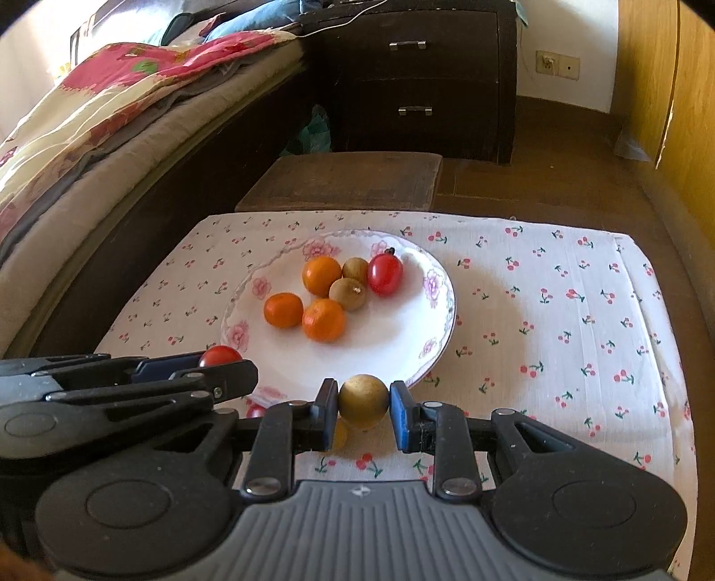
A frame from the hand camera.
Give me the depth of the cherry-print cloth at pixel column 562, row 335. About 23.6cm
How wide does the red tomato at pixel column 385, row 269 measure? About 3.2cm
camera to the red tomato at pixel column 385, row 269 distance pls About 27.4cm
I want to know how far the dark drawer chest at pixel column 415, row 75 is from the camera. About 71.7cm
